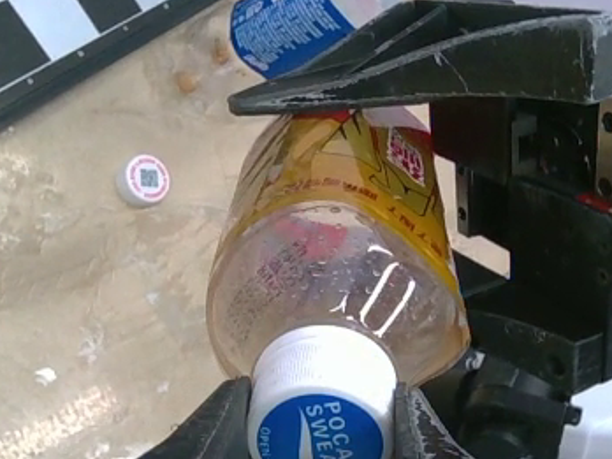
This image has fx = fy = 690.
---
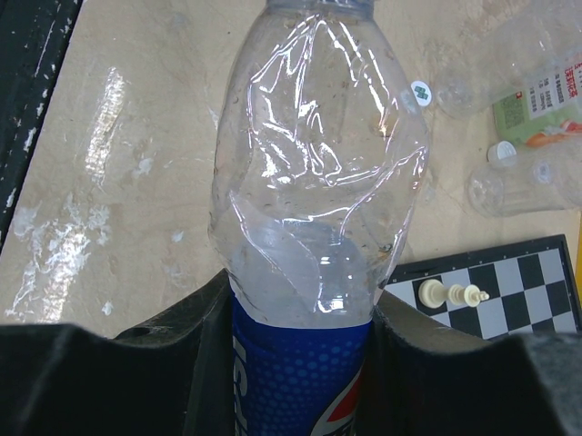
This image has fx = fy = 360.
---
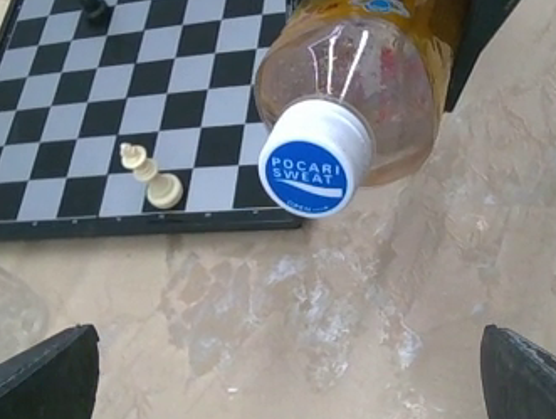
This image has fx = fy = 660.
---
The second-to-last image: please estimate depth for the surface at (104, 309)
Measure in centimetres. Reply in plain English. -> The camera is 25.2 centimetres from the surface at (104, 309).
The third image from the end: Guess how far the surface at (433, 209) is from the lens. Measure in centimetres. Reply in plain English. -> 20.1 centimetres, roughly.
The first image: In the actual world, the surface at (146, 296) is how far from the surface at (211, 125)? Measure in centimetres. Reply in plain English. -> I get 12.6 centimetres.
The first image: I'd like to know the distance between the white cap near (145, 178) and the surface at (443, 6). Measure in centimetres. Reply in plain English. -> approx 23.1 centimetres
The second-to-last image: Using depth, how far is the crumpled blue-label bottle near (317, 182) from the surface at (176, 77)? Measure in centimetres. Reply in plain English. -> About 27.1 centimetres.
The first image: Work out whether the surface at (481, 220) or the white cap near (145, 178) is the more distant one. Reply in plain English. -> Farther: the white cap near (145, 178)
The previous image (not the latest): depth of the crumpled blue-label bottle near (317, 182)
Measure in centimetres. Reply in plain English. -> The depth is 7.2 centimetres.
